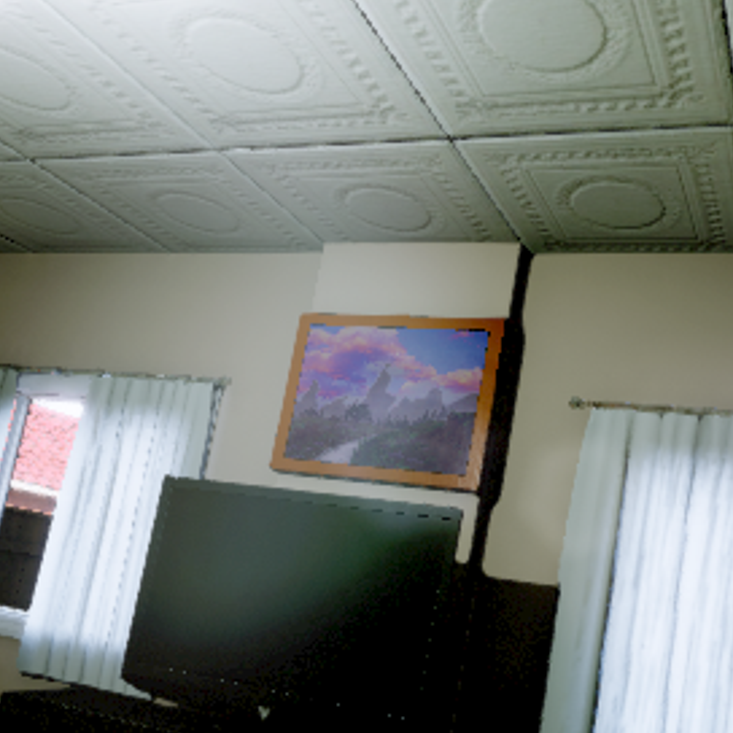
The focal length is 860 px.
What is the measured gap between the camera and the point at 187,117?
3.48m

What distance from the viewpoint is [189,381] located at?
14.8ft

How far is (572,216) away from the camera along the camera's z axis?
349 centimetres

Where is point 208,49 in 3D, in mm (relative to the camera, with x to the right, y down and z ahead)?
(-461, -979, 3027)

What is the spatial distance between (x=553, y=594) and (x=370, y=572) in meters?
0.81

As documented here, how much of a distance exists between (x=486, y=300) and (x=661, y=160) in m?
1.07

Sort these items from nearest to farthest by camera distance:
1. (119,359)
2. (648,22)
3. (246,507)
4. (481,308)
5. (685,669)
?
(648,22)
(685,669)
(246,507)
(481,308)
(119,359)

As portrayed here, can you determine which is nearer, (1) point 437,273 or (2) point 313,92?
(2) point 313,92

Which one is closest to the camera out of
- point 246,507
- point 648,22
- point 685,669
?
point 648,22

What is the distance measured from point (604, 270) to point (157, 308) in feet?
7.88

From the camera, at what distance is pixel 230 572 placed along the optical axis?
338 centimetres

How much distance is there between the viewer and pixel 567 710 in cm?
311

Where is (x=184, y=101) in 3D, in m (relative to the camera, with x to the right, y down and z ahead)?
(-0.60, -0.91, 3.37)

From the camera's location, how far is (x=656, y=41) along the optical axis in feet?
7.94

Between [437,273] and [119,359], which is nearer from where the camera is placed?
[437,273]

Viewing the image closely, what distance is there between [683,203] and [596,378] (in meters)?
0.79

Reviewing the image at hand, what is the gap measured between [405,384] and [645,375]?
3.39ft

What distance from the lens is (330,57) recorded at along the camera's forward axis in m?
2.90

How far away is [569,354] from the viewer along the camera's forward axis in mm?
3660

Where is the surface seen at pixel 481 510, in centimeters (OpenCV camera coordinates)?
(50, 62, 356)

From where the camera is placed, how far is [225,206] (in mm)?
4189

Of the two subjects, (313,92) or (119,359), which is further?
(119,359)

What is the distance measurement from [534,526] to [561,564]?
220 millimetres
